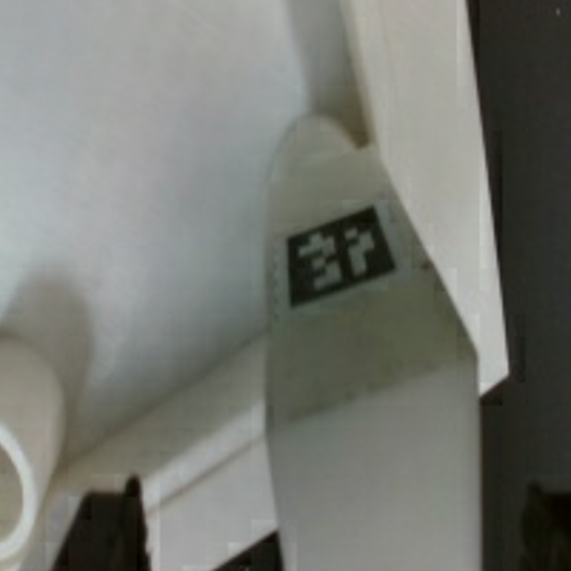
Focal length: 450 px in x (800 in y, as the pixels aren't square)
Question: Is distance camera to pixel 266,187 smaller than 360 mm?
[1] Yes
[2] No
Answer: 1

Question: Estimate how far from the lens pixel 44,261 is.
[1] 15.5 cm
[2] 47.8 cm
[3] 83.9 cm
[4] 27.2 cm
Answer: 1

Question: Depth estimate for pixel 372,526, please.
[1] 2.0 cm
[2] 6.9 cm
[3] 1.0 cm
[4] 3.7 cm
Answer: 2

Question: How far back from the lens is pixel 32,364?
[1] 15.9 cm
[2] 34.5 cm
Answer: 1

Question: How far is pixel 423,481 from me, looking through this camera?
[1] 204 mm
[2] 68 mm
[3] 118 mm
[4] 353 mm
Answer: 2

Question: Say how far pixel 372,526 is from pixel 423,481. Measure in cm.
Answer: 0.9 cm.

